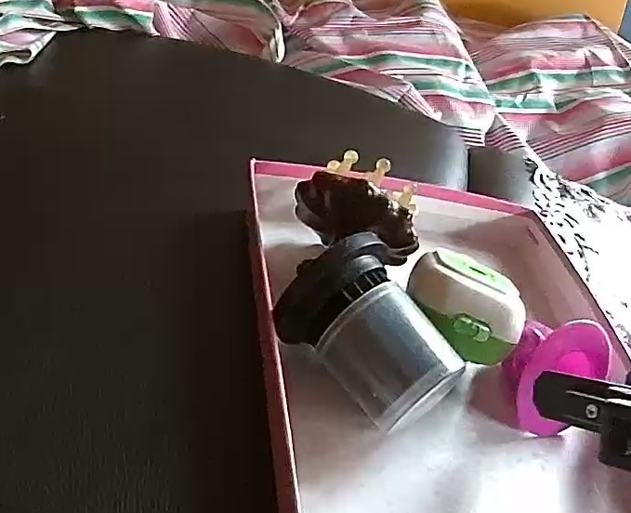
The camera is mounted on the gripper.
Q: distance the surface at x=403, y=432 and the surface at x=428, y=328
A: The distance is about 45 millimeters.
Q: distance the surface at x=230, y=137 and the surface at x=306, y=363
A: The distance is about 220 millimeters.
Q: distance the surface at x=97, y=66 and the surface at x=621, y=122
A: The distance is about 632 millimeters.
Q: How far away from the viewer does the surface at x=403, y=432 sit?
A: It's 223 millimeters away.
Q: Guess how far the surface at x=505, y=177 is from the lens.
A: Approximately 483 millimeters.
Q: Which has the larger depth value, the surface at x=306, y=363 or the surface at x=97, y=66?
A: The surface at x=97, y=66 is the more distant one.
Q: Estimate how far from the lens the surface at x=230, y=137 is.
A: The depth is 405 millimeters.
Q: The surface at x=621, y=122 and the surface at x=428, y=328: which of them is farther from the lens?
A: It's the surface at x=621, y=122.
